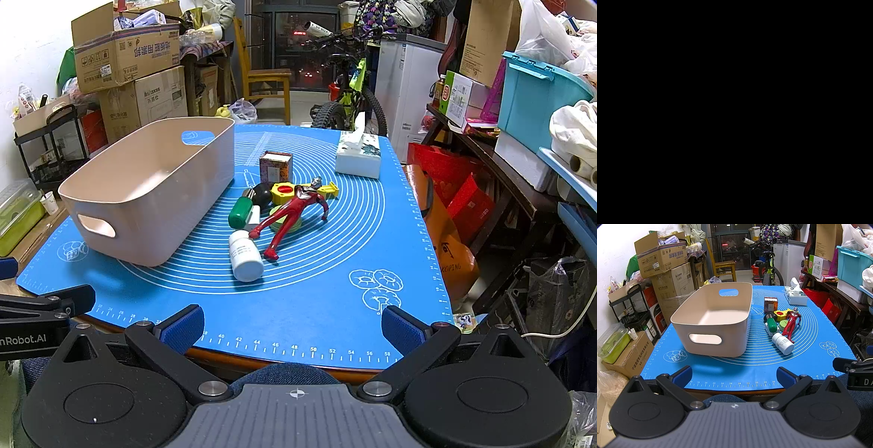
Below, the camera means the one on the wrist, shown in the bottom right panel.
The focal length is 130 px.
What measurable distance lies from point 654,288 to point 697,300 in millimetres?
846

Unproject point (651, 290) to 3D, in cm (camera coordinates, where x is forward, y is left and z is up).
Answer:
(96.4, 80.4, 43.3)

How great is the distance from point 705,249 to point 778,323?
6.417 ft

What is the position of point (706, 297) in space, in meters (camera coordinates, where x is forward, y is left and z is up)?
(0.506, 0.125, 0.163)

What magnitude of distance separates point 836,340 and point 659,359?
59.8cm

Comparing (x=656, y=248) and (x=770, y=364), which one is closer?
(x=770, y=364)

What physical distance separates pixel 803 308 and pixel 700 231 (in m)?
1.922

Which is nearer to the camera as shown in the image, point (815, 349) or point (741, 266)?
point (815, 349)

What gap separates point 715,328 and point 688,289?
1.139m

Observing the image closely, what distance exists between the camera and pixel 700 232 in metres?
1.414

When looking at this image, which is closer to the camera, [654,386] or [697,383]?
[654,386]

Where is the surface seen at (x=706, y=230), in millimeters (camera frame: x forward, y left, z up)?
(1664, 537, 1896)

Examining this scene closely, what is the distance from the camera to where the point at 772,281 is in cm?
102.8

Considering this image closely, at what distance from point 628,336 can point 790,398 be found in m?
1.146

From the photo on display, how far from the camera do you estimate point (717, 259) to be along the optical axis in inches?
109.63

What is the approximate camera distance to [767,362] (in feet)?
1.052

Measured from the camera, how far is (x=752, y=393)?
26.0 centimetres

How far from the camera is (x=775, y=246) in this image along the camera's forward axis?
155.8cm

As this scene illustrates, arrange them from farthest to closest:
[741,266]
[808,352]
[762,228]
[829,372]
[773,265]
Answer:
[741,266]
[762,228]
[773,265]
[808,352]
[829,372]

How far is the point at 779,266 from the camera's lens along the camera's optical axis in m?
1.615

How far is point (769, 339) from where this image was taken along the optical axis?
0.384 meters

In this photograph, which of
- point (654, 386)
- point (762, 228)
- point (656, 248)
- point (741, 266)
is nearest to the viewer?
point (654, 386)

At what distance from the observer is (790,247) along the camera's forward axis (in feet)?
3.912
